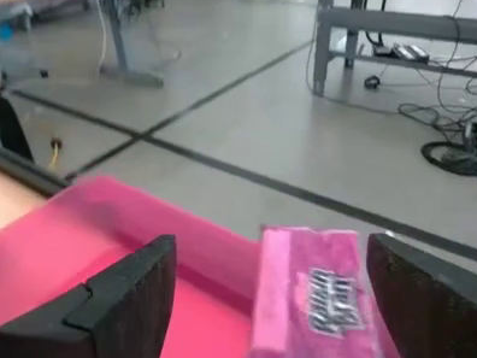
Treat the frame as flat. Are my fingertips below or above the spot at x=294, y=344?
above

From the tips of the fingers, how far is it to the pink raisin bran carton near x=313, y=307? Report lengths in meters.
0.033

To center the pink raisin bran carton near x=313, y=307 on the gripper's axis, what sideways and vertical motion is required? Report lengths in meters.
0.016 right, 0.028 down

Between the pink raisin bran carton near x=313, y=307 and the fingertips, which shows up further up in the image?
the fingertips

